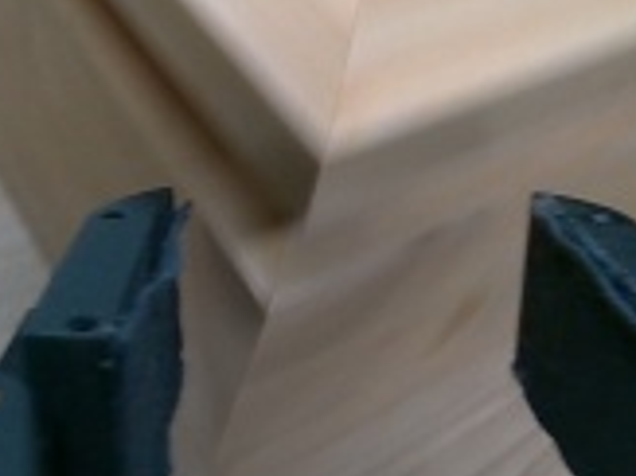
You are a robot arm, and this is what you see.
What's the distance to the spot at [345, 243] from the camera position (centimetres)? Return JSON.
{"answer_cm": 10.1}

the camera and the spot at [130, 247] less than 3.9 cm apart? Return JSON.
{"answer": false}

Is the spot at [485, 357] or the spot at [37, 119] the nearer one? Return JSON.
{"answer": "spot at [37, 119]"}

Nearer to camera: the spot at [150, 423], or the spot at [493, 368]? Return JSON.
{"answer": "spot at [150, 423]"}

Let me know the depth of the spot at [44, 56]. Answer in centimetres. Return JSON.
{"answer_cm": 13.6}

If you stretched a string from the spot at [150, 423] straight to the spot at [44, 56], how long would it be (centimetres)? Return JSON.
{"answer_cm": 7.9}

how far apart the spot at [345, 243] and the spot at [130, 247]
Answer in centimetres. Return JSON.
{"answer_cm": 2.8}

